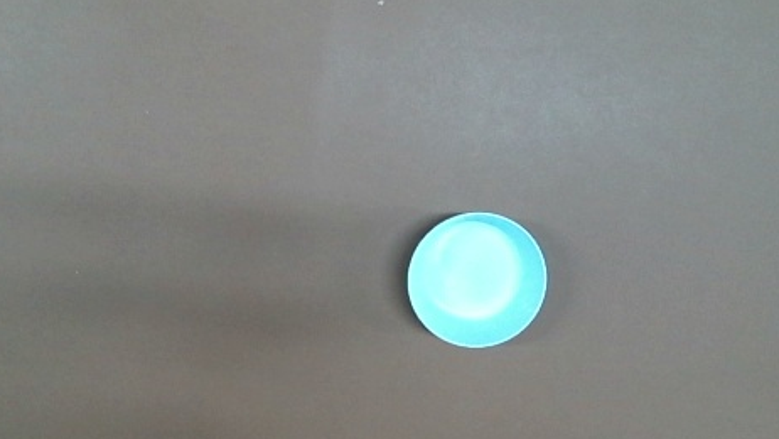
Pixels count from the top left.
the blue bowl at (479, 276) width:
12.0 centimeters
